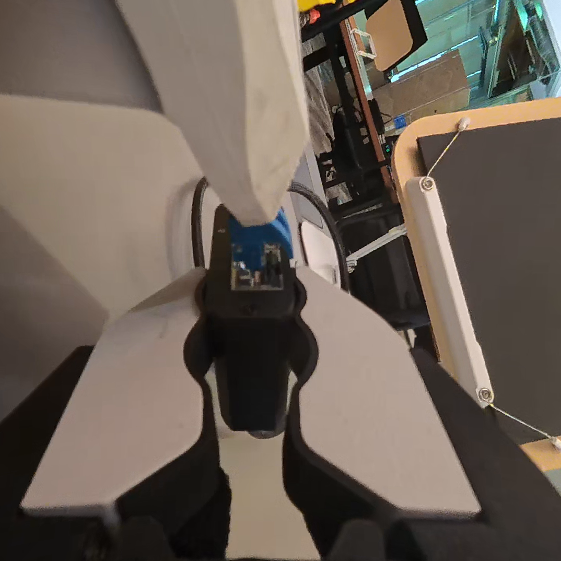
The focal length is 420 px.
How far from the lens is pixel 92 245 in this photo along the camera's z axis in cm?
17.3

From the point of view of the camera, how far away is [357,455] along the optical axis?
69mm

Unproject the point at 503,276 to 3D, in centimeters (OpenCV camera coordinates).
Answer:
(19.7, -0.1, 39.2)

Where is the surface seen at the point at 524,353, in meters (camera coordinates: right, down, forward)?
(0.210, 0.067, 0.379)

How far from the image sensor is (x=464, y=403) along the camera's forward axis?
81 mm

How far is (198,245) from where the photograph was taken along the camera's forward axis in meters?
0.234

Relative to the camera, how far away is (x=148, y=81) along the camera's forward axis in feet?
0.183

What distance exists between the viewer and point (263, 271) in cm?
10.3

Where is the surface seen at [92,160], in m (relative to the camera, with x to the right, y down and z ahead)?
(-0.086, -0.054, 0.189)

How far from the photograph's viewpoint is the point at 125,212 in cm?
20.1

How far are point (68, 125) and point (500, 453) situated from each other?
0.641ft

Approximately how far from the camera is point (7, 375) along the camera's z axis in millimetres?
124

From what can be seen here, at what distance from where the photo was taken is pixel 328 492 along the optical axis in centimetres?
6.7
